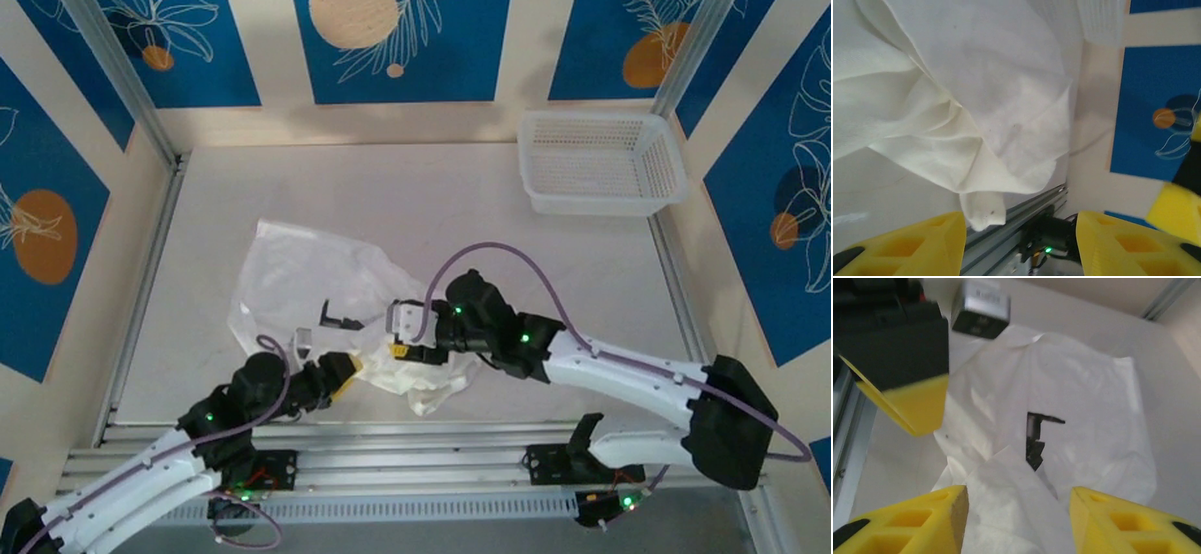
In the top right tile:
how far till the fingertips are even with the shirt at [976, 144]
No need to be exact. 4 in ahead.
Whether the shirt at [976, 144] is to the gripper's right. no
